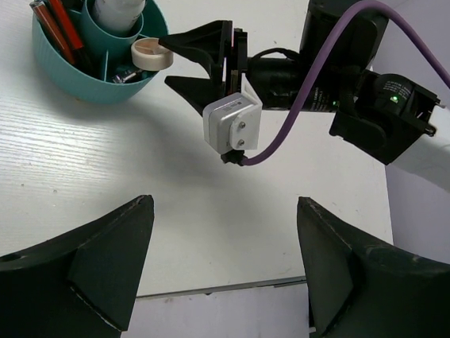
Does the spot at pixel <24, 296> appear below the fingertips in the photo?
yes
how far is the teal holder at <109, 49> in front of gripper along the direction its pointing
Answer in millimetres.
approx. 242 millimetres
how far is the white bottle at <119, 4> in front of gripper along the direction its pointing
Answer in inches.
approx. 9.3 inches
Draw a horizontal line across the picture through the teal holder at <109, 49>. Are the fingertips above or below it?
below
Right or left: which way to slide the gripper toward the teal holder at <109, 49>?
left
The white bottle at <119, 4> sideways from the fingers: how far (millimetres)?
111 millimetres to the left
